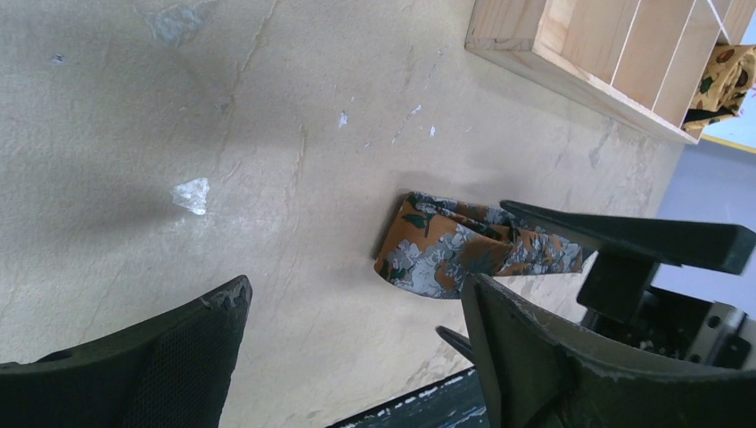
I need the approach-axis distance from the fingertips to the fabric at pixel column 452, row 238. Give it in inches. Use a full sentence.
For the fingertips to be even with the fabric at pixel column 452, row 238, the arm must advance 2.5 in.
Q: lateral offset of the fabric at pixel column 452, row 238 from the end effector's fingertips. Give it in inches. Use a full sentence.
The side-to-side move that centers the gripper on the fabric at pixel column 452, row 238 is 1.9 in to the right.
